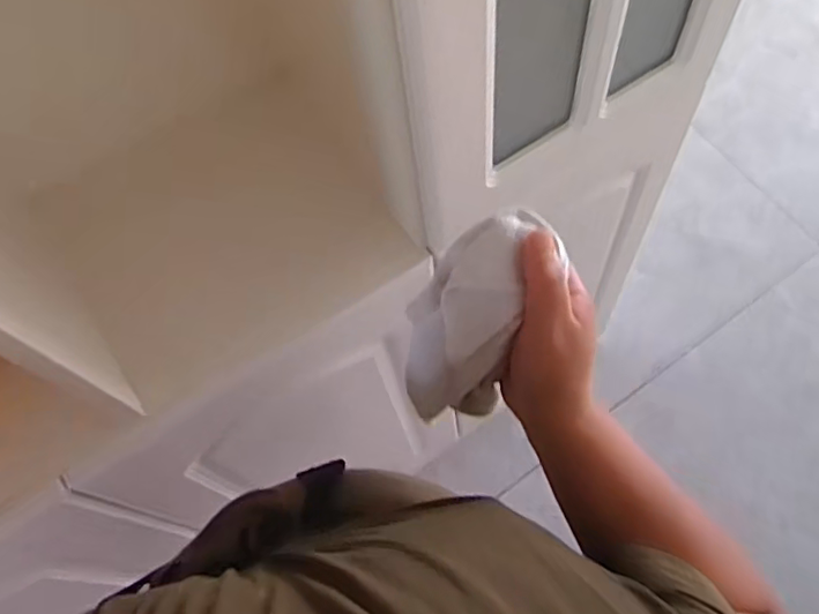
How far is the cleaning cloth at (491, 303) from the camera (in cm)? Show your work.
Endpoints: (528, 210), (419, 417)
True size ≈ 15.6 cm
Size in the image = √((528 - 419)² + (417 - 210)²) = 234 px
Focal length ≈ 690 px
Distance from the camera = focal length × true size / size in the image = 690 × 15.6 / 234 = 46.0 cm
